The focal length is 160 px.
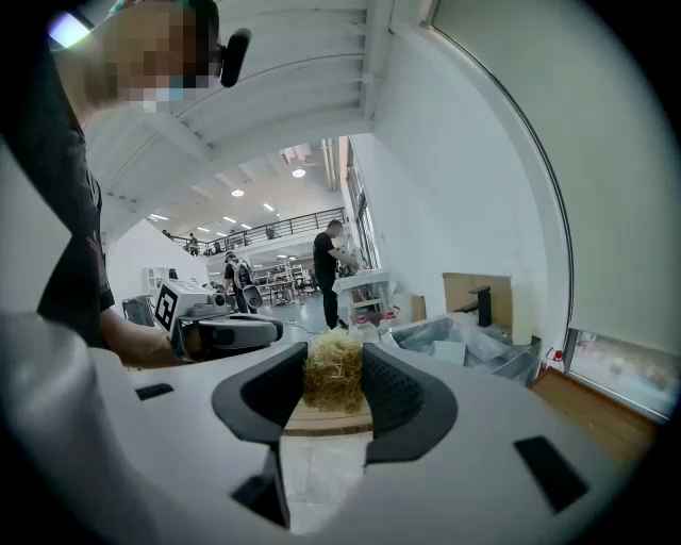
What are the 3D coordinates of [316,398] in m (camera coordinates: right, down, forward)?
(-0.014, 0.084, 0.085)

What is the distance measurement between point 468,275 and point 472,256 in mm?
107

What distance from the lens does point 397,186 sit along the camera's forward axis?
59.12 inches

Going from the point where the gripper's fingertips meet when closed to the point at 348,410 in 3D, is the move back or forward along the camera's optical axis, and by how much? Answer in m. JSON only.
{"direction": "back", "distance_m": 0.019}

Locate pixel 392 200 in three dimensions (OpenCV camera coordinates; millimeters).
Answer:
(624, -771, 1725)

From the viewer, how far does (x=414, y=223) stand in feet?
4.33

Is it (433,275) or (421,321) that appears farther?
(433,275)

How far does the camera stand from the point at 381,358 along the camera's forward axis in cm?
7.9

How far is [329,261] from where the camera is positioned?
2.09 meters

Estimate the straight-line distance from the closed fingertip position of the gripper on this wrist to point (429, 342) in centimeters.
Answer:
88.9

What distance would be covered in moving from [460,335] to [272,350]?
2.961ft

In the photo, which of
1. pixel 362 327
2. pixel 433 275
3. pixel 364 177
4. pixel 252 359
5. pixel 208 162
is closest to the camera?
pixel 252 359

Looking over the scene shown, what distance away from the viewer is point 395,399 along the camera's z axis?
0.214ft

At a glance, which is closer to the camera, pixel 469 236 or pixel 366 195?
pixel 469 236

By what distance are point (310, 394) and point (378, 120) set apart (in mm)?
2281

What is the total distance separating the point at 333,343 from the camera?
0.326ft

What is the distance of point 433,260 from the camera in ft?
3.65

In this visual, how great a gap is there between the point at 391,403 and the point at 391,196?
1991mm

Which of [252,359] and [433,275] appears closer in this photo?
[252,359]

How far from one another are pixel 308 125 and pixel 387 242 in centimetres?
182.8

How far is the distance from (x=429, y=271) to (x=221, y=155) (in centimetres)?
265.5

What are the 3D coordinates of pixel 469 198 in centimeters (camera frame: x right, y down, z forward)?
(66.4, -34.7, 63.9)

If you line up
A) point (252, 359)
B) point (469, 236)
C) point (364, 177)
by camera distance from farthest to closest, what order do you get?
point (364, 177)
point (469, 236)
point (252, 359)

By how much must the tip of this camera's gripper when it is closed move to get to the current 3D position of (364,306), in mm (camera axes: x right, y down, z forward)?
(315, 398, 1724)

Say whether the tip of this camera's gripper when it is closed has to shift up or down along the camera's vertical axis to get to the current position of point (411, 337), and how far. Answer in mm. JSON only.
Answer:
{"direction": "down", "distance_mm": 316}

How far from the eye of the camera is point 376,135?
1.66 m

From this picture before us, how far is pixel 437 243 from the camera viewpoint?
1.02 m
